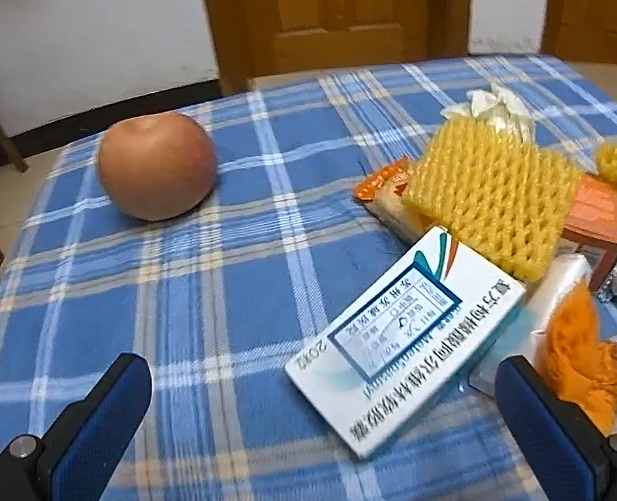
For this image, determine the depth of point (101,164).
roughly 215 mm

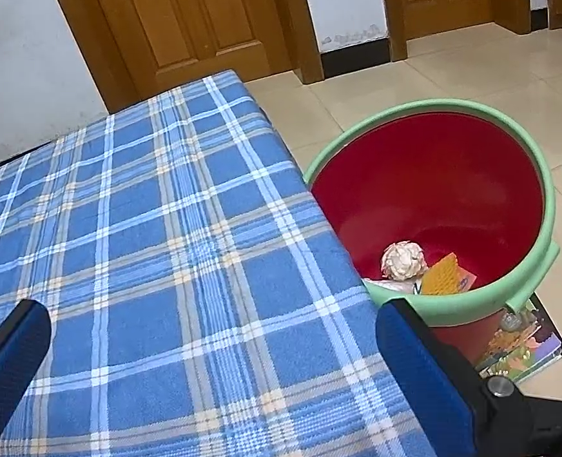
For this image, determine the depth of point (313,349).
roughly 219 mm

